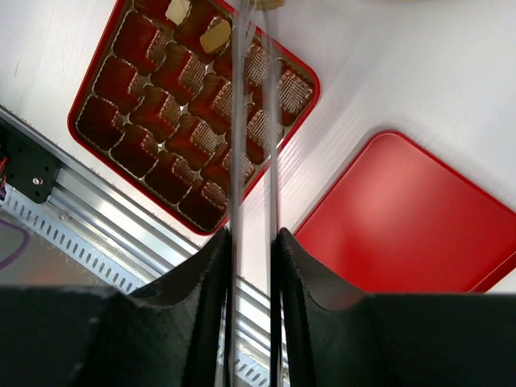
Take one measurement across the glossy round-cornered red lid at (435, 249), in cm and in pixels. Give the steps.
Actual size ~ 18.6 cm
Edge pixels: (337, 181), (489, 287)
Apparent size = sqrt((489 - 337)**2 + (287 - 181)**2) = 185 px
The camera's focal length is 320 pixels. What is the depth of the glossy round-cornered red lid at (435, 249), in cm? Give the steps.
Depth = focal length * actual size / apparent size = 320 * 18.6 / 185 = 32.2 cm
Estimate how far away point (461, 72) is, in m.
0.269
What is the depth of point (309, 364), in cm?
6.4
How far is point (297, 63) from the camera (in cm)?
24.6
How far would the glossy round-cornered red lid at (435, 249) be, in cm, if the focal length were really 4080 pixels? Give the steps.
Depth = focal length * actual size / apparent size = 4080 * 18.6 / 185 = 410.2 cm
